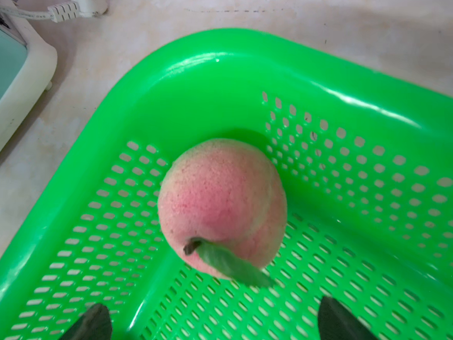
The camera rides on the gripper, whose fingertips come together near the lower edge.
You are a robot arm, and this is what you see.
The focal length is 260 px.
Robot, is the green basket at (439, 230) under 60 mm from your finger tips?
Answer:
no
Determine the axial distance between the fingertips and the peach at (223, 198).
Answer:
0.041 m
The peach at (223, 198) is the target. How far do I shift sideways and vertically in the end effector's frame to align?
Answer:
right: 0.004 m; up: 0.022 m
